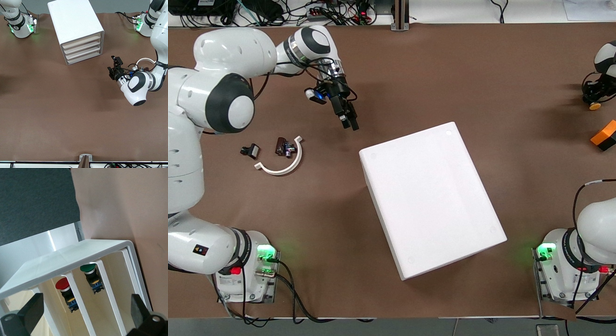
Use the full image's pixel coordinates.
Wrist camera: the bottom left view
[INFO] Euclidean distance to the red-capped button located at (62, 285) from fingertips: 18.3 cm
